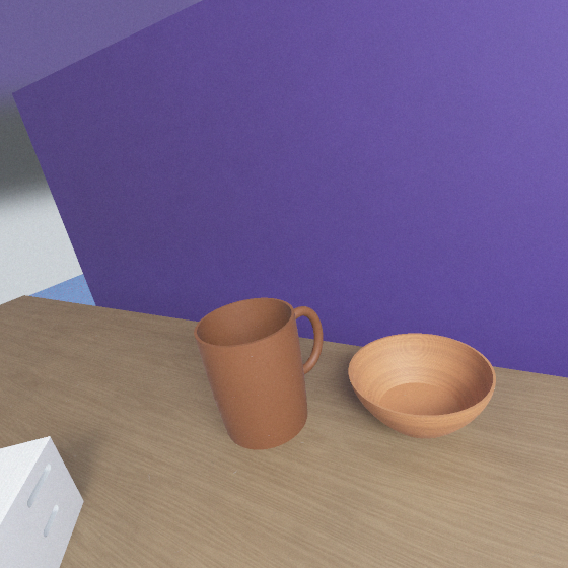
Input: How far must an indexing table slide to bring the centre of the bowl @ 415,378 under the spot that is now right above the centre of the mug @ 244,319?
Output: 15 centimeters
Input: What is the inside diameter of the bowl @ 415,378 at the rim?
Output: 12 centimeters
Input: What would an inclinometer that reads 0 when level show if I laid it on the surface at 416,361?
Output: 58°
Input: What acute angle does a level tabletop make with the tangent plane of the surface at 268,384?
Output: 89°
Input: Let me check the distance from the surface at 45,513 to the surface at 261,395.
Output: 17 centimeters
